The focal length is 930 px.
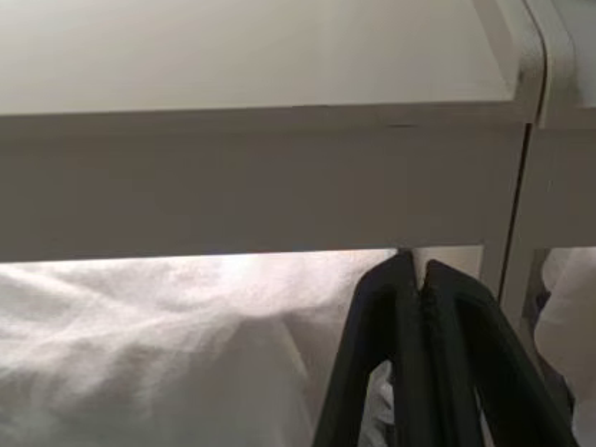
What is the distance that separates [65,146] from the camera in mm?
504

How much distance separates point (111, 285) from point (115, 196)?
317 mm

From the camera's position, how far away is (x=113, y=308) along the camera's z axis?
2.666ft

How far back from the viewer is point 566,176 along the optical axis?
531 mm

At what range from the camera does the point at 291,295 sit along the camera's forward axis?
782 mm

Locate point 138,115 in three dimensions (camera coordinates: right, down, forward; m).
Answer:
(-0.082, -0.054, 0.492)

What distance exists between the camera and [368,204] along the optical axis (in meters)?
0.537

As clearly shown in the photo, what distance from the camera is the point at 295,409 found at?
77.2 centimetres

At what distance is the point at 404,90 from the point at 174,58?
13.1 centimetres

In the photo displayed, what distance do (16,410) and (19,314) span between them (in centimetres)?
8.4

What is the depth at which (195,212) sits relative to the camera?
21.09 inches

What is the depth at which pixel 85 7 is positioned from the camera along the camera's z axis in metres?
0.587

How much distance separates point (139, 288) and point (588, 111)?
452mm

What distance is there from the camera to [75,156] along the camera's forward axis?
0.508 m

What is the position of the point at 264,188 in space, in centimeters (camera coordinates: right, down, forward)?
(-1.9, -1.8, 52.5)

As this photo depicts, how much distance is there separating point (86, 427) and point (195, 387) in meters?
0.100

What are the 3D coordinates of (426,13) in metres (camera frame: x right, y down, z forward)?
(0.078, -0.125, 0.579)
